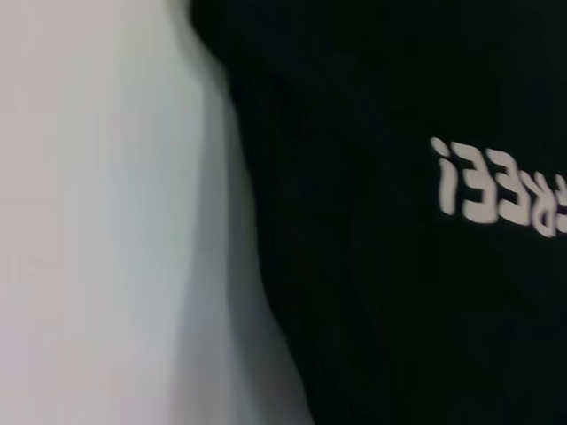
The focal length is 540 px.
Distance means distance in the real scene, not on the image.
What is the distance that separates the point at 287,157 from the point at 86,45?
0.296 ft

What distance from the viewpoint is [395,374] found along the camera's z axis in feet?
0.791

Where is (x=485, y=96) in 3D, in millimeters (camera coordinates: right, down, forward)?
(149, -85, 390)

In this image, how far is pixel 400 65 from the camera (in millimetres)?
334

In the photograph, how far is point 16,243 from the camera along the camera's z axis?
0.166 metres

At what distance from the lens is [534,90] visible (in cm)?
44.6

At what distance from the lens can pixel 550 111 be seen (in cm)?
45.2

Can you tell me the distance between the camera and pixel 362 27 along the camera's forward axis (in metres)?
0.320

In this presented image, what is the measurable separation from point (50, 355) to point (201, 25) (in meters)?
0.151

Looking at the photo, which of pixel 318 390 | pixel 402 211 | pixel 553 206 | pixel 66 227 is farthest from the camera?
pixel 553 206

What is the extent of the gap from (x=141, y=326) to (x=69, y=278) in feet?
0.092

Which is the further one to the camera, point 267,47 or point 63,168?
point 267,47

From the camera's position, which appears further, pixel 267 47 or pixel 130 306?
pixel 267 47

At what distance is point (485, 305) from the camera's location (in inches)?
11.99

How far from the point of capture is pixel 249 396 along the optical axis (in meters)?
0.198

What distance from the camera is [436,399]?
254mm

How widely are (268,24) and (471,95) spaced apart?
0.190 m

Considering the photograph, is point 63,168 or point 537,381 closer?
point 63,168

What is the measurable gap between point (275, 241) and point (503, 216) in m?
0.197

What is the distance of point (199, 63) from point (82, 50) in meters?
0.052

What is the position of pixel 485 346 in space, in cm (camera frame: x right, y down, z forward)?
(11.2, 7.0, 29.3)

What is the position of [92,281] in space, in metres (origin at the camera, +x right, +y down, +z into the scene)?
(-0.060, 0.021, 0.176)

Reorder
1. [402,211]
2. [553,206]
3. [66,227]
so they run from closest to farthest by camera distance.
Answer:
1. [66,227]
2. [402,211]
3. [553,206]
